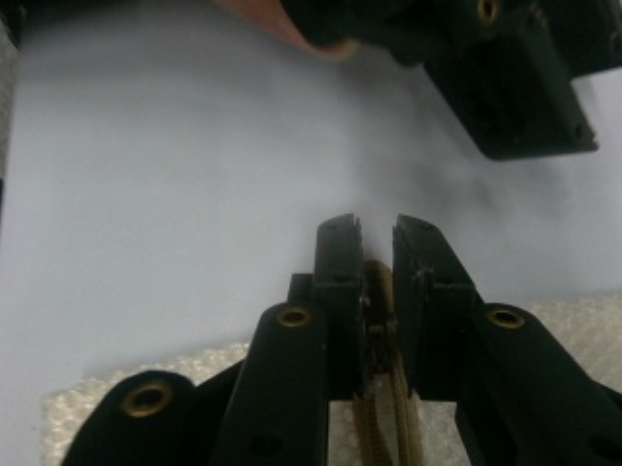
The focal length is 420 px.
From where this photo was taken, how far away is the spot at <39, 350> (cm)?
11.5 cm.
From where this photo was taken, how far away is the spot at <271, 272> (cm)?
11.9 cm.
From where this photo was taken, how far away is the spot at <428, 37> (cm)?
8.1 cm.
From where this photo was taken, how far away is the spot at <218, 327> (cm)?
11.5 cm.
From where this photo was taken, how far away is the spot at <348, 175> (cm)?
12.7 cm.
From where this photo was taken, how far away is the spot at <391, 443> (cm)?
10.0 cm.
